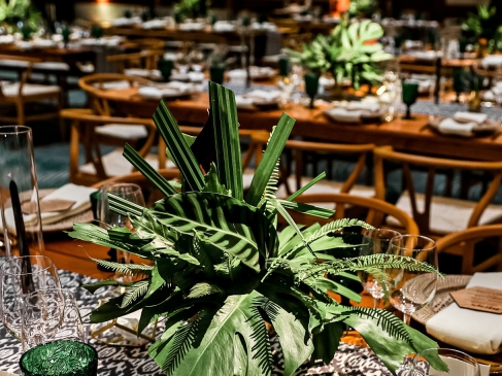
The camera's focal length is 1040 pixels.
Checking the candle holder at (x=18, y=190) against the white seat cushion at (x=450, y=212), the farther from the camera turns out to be the white seat cushion.
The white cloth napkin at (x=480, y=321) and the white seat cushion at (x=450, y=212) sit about five feet from each other.
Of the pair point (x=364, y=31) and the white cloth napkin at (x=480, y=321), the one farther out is point (x=364, y=31).
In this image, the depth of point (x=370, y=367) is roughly six feet.
